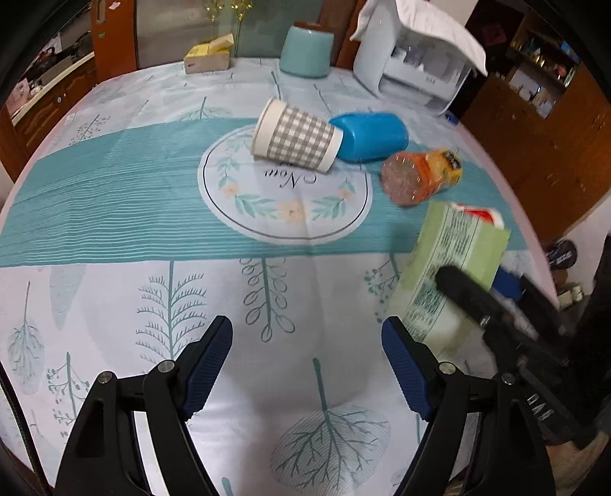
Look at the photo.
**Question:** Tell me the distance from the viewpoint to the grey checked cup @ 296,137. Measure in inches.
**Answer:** The camera is 8 inches from the grey checked cup @ 296,137.

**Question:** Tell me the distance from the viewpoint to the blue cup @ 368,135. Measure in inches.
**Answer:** The camera is 10 inches from the blue cup @ 368,135.

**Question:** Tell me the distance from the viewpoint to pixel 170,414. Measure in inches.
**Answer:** The camera is 2 inches from pixel 170,414.

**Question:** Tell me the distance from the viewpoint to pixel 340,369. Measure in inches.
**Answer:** The camera is 7 inches from pixel 340,369.

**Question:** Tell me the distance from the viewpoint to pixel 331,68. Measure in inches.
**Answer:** The camera is 19 inches from pixel 331,68.

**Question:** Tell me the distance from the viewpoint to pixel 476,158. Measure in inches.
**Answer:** The camera is 17 inches from pixel 476,158.

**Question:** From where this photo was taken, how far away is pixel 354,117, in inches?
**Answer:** About 10 inches.

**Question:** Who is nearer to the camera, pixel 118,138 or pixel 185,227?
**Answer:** Pixel 185,227 is closest.

